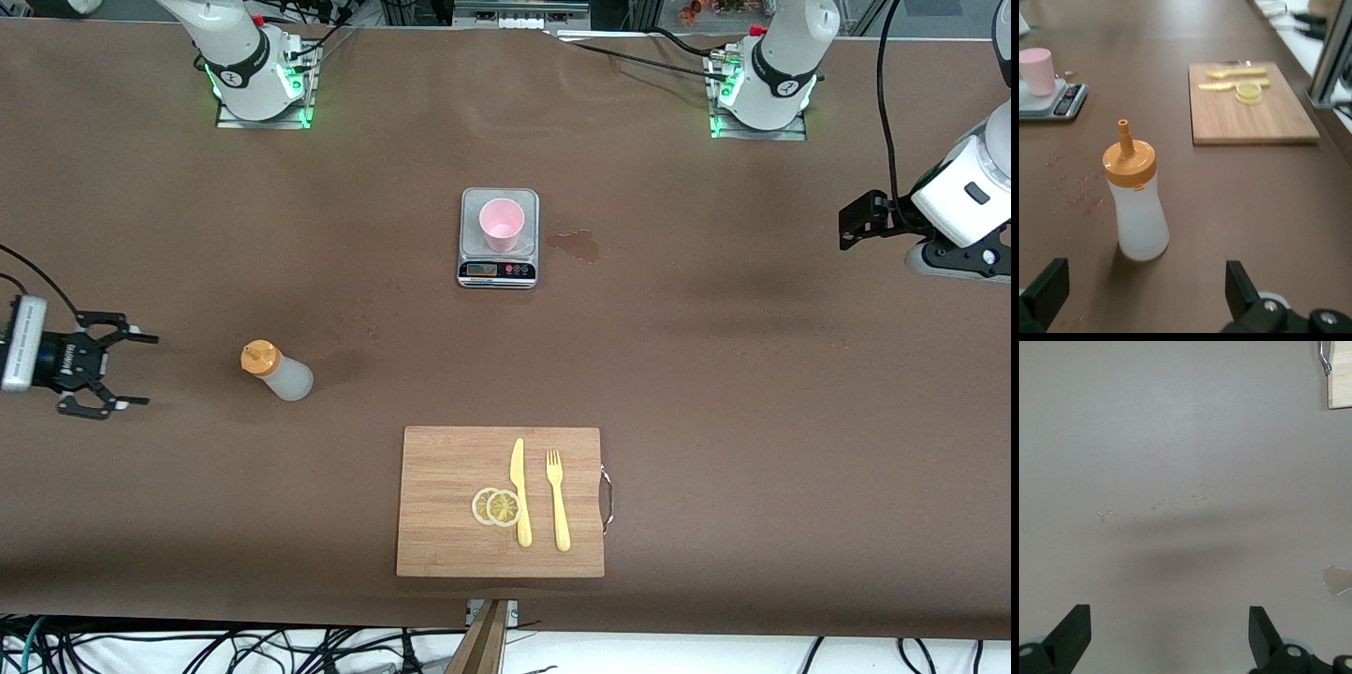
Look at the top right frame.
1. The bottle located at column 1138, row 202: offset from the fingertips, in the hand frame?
0.019 metres left; 0.009 metres up; 0.125 metres forward.
